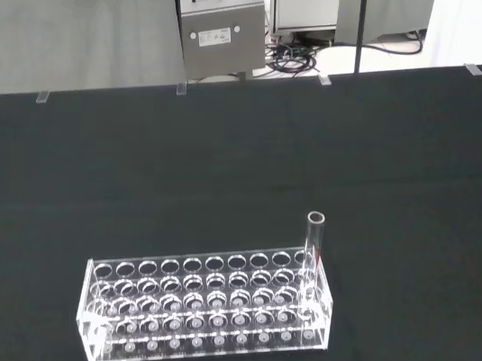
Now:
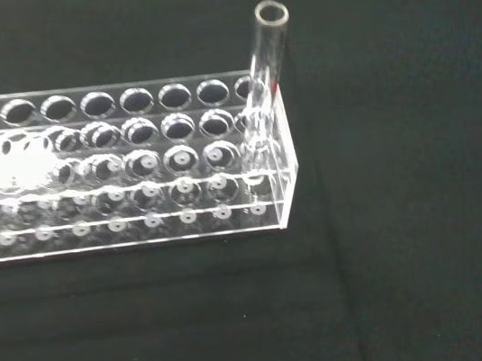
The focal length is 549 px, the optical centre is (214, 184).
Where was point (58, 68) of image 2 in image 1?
[177, 243]
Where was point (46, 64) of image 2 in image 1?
[170, 241]
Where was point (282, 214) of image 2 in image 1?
[324, 337]
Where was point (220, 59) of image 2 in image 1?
[280, 241]
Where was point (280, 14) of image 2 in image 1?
[320, 218]
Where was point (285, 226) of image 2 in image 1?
[326, 347]
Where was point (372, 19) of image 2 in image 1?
[380, 219]
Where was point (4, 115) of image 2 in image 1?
[160, 268]
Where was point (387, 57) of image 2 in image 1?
[391, 243]
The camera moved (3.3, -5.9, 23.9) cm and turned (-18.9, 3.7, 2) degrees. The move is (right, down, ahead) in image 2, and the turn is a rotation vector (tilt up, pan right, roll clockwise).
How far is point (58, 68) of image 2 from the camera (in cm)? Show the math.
Match in image 1: (177, 243)
Lens distortion: small
With the camera's turn undone = (177, 243) rotated by (18.9, -3.7, -2) degrees = (139, 61)
Shift in x = 139 - 58 = 81 px
Pixels from centre = 139 - 214 = -75 px
Depth = (focal length * move right - pixels from centre * move ahead) / shift = (549 * 3.3 - (-75) * 23.9) / 81 = (1811.7 - (-1792.5)) / 81 = 3604.2 / 81 = 44.5 cm
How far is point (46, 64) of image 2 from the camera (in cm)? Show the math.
Match in image 1: (170, 241)
Lens distortion: small
With the camera's turn undone = (170, 241) rotated by (18.9, -3.7, -2) degrees = (131, 59)
Shift in x = 131 - 46 = 85 px
Pixels from centre = 131 - 214 = -83 px
Depth = (focal length * move right - pixels from centre * move ahead) / shift = (549 * 3.3 - (-83) * 23.9) / 85 = (1811.7 - (-1983.7)) / 85 = 3795.4 / 85 = 44.7 cm
